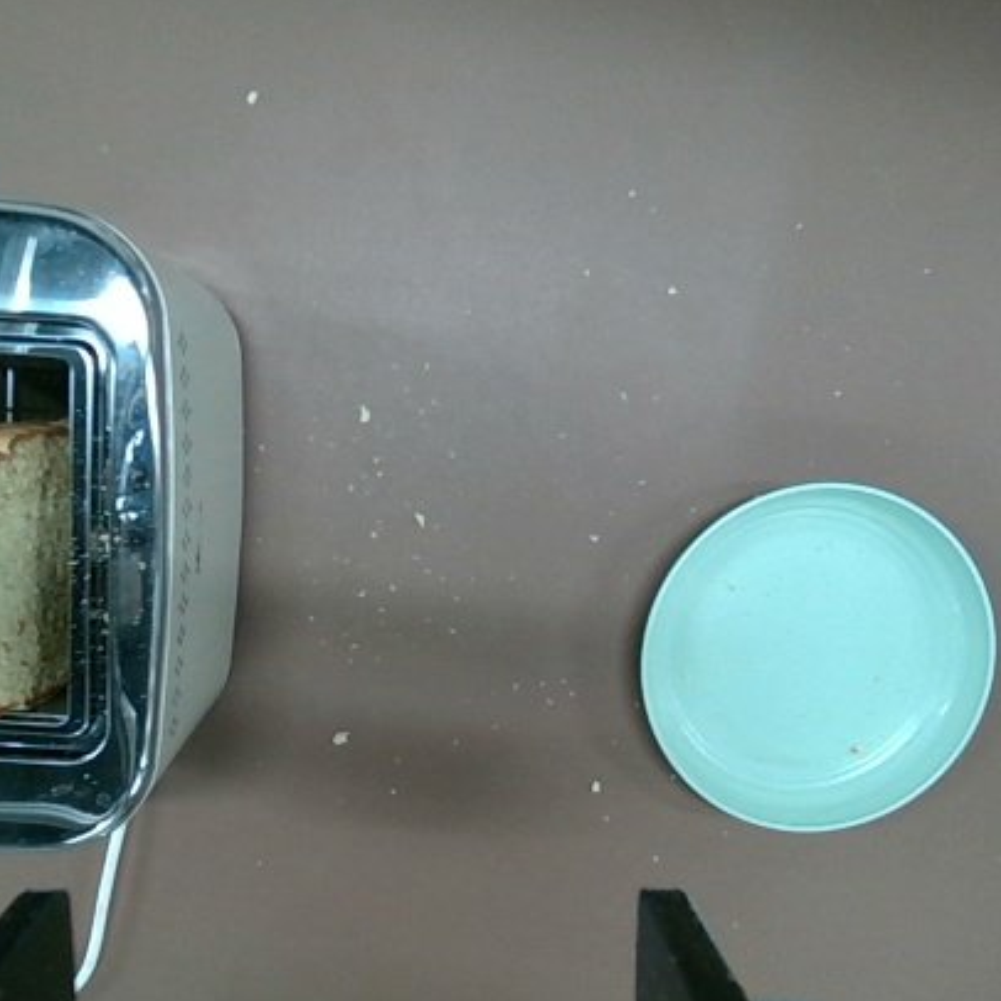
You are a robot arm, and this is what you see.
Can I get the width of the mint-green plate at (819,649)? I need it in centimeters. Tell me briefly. Looks like 20.0cm.
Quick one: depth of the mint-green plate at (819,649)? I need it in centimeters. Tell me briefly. Depth: 54.6cm.
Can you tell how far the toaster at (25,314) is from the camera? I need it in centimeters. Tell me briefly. Estimated at 34.1cm.
